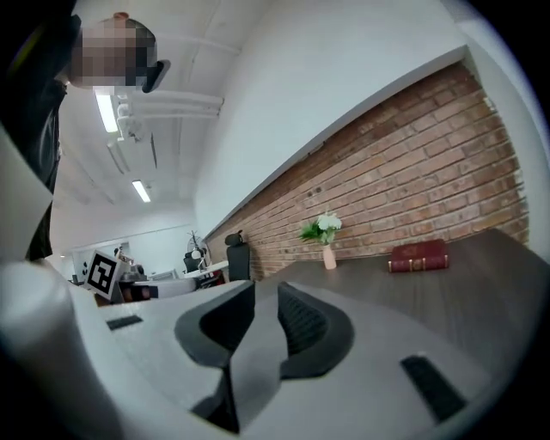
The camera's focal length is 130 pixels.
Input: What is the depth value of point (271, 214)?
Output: 1207 mm
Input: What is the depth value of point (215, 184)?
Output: 1954 mm
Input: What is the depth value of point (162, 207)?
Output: 3931 mm
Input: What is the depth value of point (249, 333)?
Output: 342 mm
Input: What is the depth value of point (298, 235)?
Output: 982 mm
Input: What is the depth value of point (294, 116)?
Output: 635 mm
